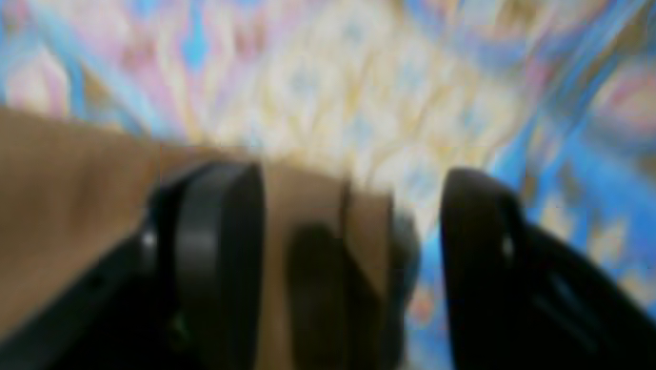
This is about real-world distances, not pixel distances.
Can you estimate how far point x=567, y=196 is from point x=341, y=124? 81 mm
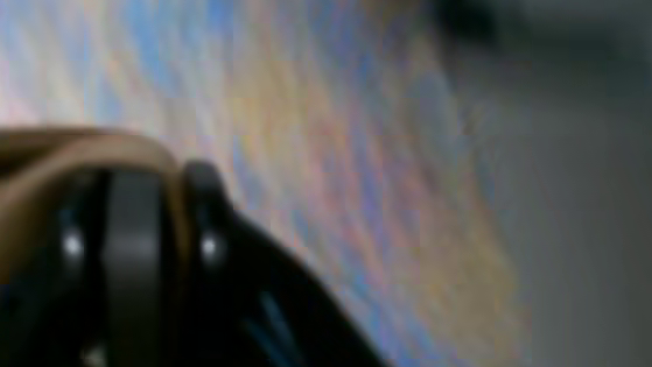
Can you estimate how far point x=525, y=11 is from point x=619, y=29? 83 mm
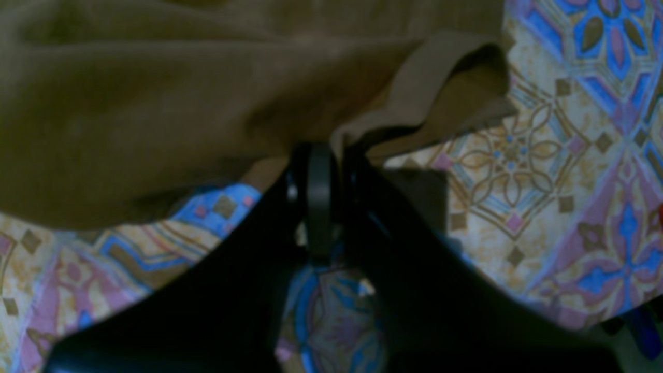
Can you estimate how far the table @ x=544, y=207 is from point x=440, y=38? 90 mm
